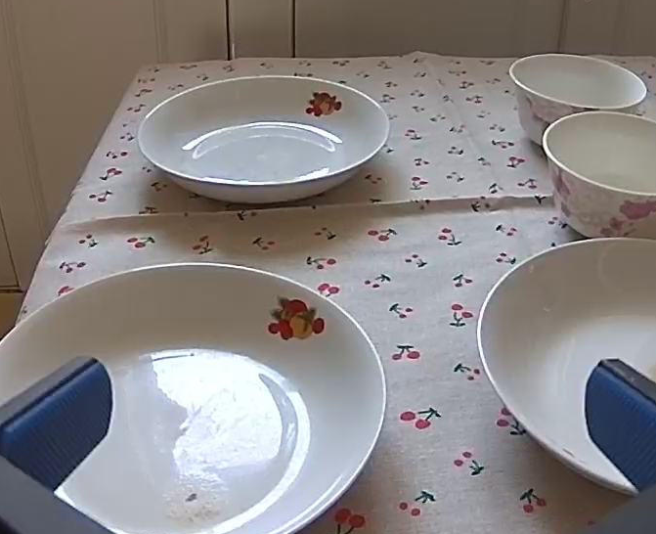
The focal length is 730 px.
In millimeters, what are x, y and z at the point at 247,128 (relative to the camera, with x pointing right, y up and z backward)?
(-64, 108, -566)

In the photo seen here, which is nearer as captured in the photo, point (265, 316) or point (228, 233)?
point (265, 316)

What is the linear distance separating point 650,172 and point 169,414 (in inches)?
13.50

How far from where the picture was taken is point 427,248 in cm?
43.6

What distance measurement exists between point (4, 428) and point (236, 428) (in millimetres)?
221

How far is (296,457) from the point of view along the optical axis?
0.991ft

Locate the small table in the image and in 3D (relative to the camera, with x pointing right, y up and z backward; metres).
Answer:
(427, 260), at (0.059, 0.003, -0.428)

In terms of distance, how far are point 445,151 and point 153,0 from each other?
525 mm

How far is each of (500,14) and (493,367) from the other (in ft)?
2.444

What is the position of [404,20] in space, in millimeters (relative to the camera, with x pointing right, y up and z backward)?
(101, 326, -924)

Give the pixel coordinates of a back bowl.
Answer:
[572, 88]

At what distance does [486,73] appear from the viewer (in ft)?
2.229

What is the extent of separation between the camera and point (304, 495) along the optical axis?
27.7 cm

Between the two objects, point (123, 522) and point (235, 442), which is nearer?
point (123, 522)

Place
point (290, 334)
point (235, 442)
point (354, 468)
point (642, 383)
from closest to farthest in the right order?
point (642, 383) → point (354, 468) → point (235, 442) → point (290, 334)

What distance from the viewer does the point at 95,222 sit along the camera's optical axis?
0.459 m

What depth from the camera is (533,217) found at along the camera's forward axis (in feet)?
1.512

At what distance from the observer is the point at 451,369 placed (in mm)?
350

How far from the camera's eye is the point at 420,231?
452mm
